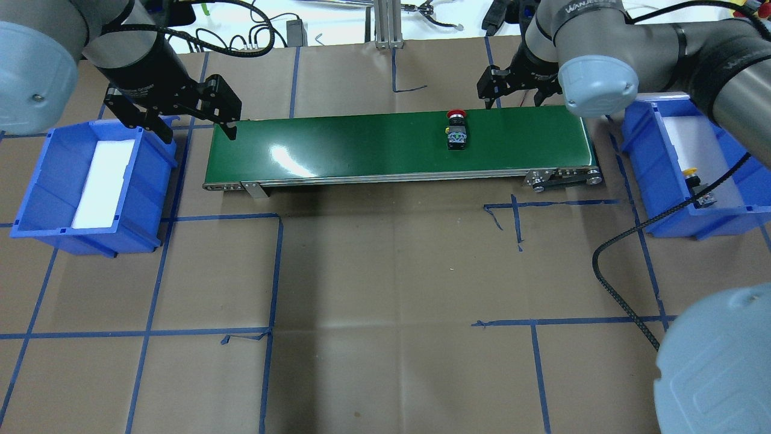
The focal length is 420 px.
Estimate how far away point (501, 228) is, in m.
0.858
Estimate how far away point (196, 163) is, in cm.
95.8
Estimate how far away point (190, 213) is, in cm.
90.7
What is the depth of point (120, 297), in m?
0.838
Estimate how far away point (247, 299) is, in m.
0.826
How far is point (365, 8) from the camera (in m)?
1.233
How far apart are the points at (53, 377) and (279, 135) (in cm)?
62.4
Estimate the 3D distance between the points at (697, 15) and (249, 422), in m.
1.493
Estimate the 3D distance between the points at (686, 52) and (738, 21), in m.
0.074
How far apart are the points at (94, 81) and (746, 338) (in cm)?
134.9
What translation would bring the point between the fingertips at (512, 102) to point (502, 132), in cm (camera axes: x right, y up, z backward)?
0.9, -3.4, -10.1
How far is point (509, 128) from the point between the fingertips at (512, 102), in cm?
10.8
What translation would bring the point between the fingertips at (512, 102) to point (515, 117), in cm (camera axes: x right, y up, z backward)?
4.0, 0.0, -11.1
